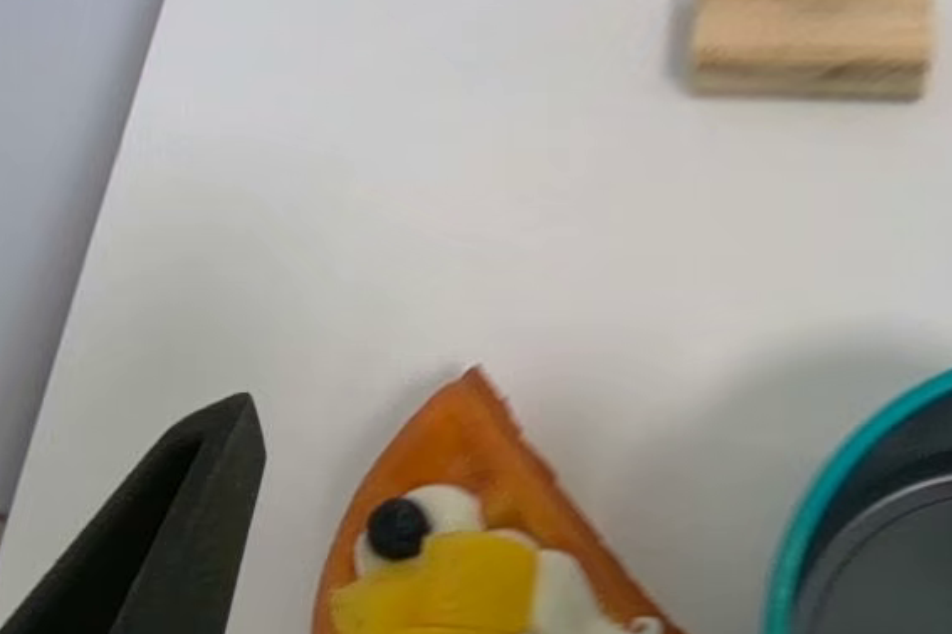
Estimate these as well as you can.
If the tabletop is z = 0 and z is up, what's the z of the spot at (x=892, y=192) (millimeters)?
approximately 0 millimeters
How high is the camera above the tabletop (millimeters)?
approximately 253 millimeters
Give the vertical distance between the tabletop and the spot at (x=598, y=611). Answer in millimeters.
approximately 38 millimeters
